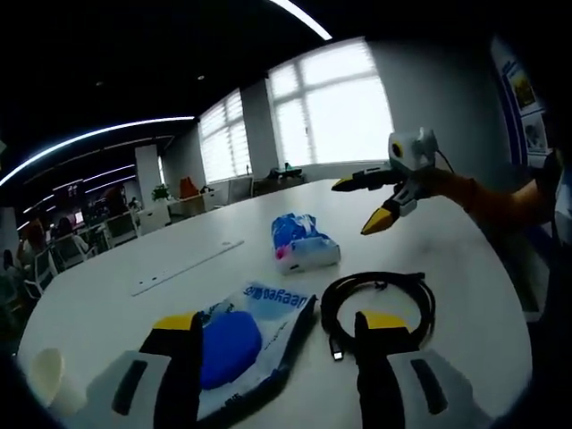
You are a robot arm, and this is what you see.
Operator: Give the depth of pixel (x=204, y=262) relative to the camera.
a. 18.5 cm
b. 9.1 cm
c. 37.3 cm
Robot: c. 37.3 cm
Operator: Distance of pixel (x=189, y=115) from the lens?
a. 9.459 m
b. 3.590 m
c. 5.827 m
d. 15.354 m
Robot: b. 3.590 m
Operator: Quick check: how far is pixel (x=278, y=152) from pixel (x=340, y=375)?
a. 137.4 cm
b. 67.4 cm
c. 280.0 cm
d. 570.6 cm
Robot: c. 280.0 cm
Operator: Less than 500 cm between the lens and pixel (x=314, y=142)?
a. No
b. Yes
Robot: b. Yes
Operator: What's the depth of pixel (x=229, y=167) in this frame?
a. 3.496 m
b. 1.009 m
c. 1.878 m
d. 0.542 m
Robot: a. 3.496 m
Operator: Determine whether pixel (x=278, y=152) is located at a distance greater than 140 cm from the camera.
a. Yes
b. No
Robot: a. Yes
